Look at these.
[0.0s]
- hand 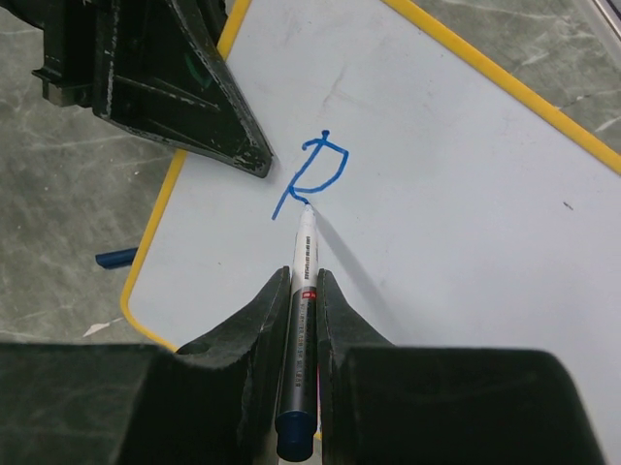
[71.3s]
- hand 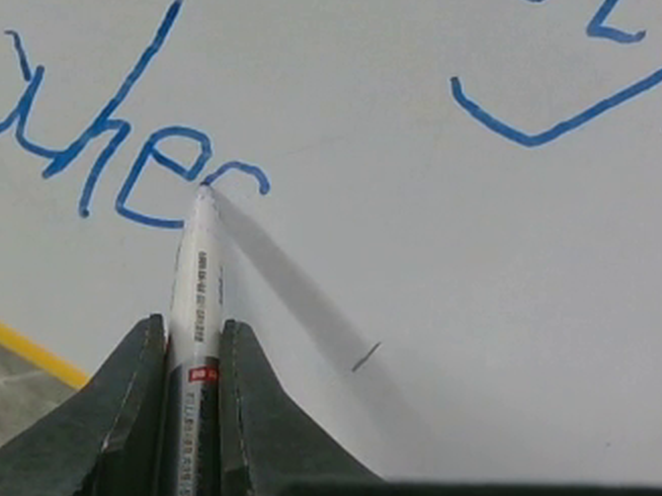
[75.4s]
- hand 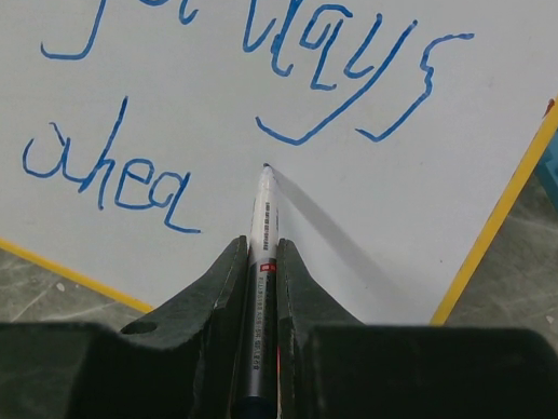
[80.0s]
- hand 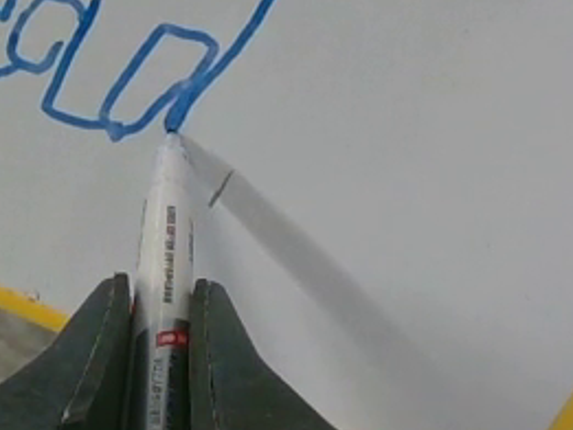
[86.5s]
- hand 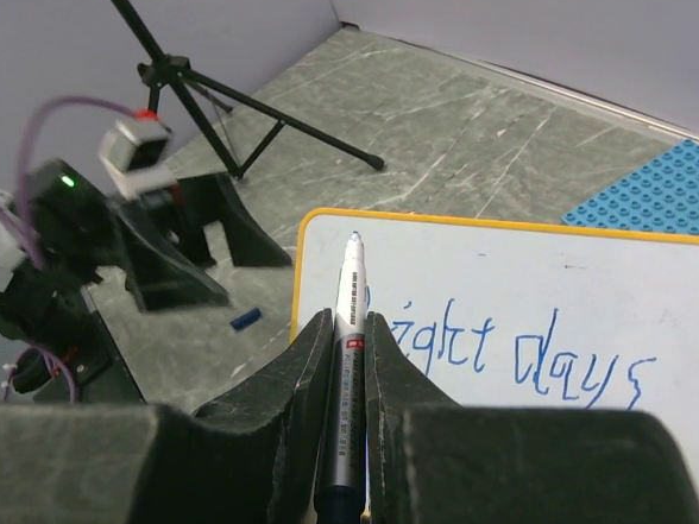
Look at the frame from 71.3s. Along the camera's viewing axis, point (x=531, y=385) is 0.201 metres out.
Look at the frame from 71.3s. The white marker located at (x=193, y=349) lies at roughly 0.137 metres from the camera.
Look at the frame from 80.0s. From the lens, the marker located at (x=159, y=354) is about 0.126 metres away.
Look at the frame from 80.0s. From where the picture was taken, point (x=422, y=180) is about 0.188 metres away.
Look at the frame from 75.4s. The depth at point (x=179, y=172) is 0.207 metres.
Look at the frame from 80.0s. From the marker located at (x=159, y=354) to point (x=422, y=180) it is 0.082 metres.
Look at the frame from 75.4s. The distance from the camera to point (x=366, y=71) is 0.177 metres.
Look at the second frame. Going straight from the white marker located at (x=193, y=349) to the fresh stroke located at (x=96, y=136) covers 0.084 metres.
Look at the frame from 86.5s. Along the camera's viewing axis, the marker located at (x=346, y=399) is 0.111 metres out.
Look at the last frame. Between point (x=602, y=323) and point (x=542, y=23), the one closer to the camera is point (x=602, y=323).
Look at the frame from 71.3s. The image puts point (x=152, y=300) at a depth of 0.211 metres.
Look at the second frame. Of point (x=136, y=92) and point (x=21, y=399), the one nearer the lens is point (x=136, y=92).
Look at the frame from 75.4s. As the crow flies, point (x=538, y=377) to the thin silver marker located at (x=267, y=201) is 0.139 metres.
